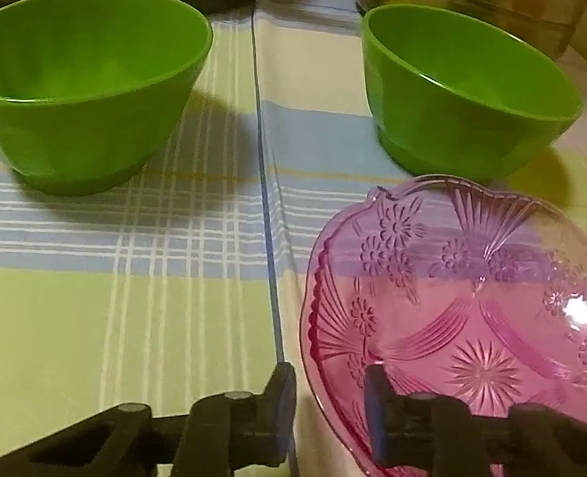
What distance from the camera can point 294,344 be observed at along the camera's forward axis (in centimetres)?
21.4

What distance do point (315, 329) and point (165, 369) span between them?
0.234ft

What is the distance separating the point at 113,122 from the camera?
20.7 cm

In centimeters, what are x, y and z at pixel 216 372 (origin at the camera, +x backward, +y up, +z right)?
(-19.8, -5.6, -3.3)

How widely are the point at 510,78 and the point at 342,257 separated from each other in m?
0.225

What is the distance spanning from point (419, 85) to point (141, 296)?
0.173 metres

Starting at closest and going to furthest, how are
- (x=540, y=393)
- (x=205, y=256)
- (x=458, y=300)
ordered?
(x=540, y=393) → (x=458, y=300) → (x=205, y=256)

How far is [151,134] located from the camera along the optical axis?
0.781ft

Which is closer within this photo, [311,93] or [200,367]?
[200,367]

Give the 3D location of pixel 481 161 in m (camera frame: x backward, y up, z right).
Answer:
(-0.266, 0.045, 0.109)

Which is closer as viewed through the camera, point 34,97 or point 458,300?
point 458,300

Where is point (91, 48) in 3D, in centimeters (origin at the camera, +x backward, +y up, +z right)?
(-28.9, 12.7, -13.7)

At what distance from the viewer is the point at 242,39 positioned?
412 millimetres

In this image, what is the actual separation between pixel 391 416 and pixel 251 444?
0.030 metres

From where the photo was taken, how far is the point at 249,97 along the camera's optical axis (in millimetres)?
345

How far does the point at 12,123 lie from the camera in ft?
0.614

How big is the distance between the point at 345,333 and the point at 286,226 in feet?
0.295

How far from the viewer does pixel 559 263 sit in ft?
0.716

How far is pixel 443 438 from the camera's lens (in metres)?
0.081

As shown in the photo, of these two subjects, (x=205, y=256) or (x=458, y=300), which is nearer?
(x=458, y=300)

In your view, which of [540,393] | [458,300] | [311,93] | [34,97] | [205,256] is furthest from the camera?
[311,93]

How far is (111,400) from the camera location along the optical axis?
0.181 metres

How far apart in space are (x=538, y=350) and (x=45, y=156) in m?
0.251
